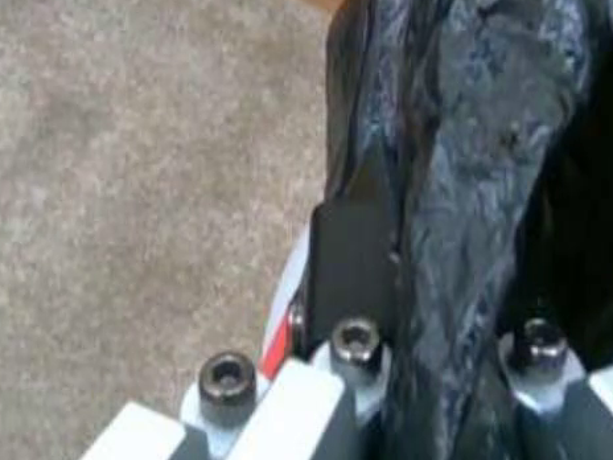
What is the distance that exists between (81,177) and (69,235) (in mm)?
41

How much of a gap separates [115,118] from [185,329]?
0.157 metres

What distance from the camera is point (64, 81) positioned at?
20.73 inches

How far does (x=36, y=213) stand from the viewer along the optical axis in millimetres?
463

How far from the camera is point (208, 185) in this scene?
19.77 inches

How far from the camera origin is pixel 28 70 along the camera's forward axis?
525 mm

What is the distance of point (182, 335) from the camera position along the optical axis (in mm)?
438

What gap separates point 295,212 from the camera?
50.5 cm

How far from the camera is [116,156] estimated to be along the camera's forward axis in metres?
0.499

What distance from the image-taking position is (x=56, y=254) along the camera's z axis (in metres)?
0.450

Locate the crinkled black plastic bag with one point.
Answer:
(534, 110)

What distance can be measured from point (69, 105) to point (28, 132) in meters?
0.036

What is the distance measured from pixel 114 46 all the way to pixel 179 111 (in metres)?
0.077

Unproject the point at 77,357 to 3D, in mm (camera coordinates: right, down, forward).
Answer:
(-143, 60, 417)

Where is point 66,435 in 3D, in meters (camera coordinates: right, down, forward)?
(-0.141, 0.090, 0.393)
